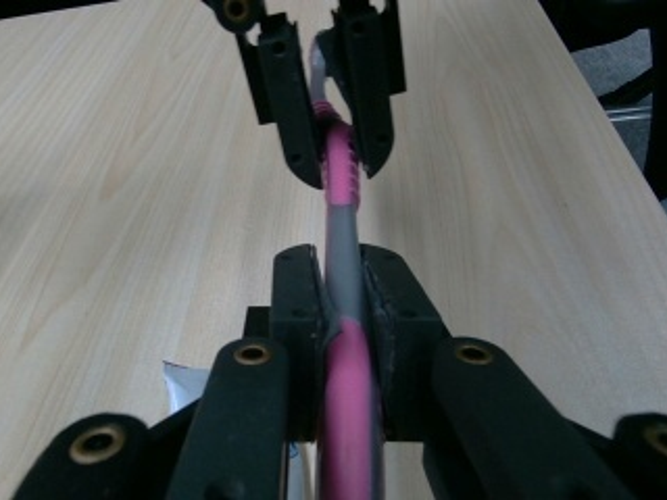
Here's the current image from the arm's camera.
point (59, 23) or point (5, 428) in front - point (5, 428)
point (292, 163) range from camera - 127 mm
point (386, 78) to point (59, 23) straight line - 421 mm
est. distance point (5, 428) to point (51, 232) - 101 mm
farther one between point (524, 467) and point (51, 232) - point (51, 232)
